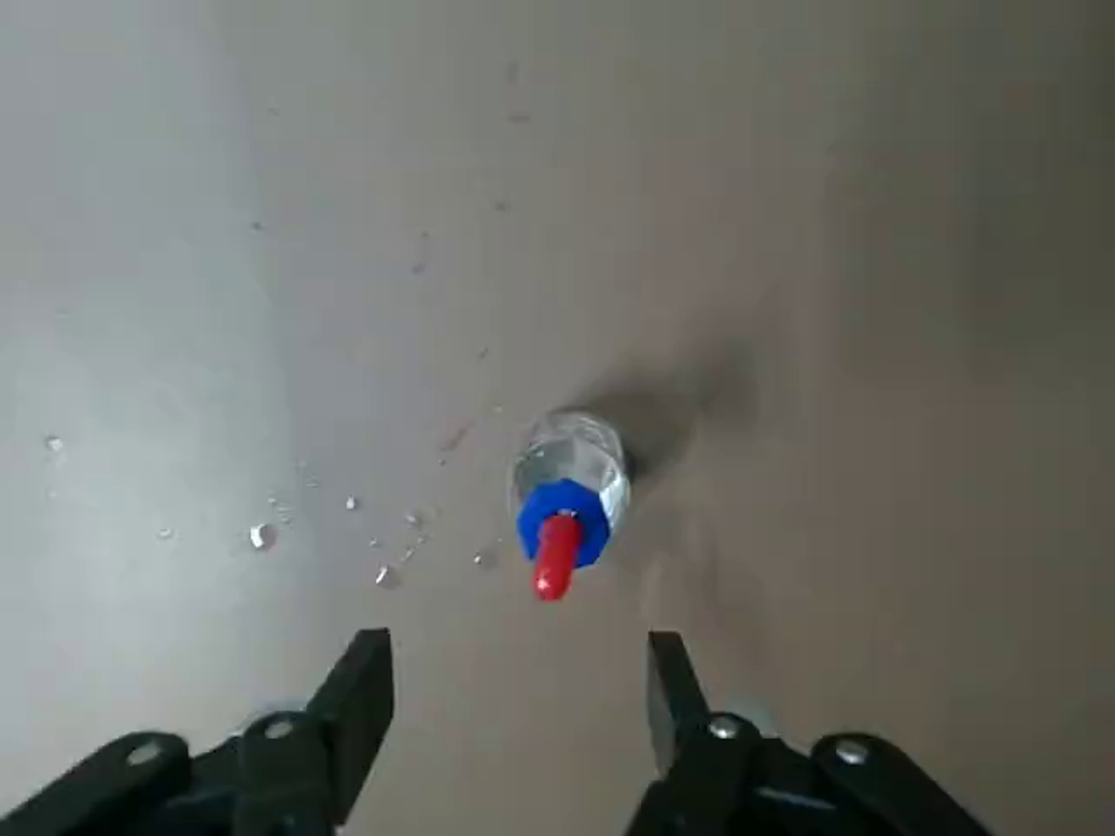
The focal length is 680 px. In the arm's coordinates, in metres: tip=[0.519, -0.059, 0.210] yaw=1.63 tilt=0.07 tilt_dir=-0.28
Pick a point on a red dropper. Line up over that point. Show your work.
Red dropper: at (560, 539)
Going straight down, the gripper lands at: (544, 516)
Gap right in the image ≈ 0.006 m
Gap up in the image ≈ -0.004 m
Image right, in the arm's axes = (cos(yaw), sin(yaw)) = (cos(1.63), sin(1.63)) = (-0.059, 0.998)
Image up, in the arm's axes = (-sin(yaw), cos(yaw)) = (-0.998, -0.059)
Move = gap right × image right + gap up × image up = 0.006 × (-0.059, 0.998) + (-0.004) × (-0.998, -0.059) = (0.004, 0.006) m
Target = tip + move = (0.519, -0.059) + (0.004, 0.006) = (0.523, -0.053) m
Length of the move = √(0.004² + 0.006²) = 0.007 m
Lined up before the move (within 0.02 m)? 0.007 < 0.02, so yes
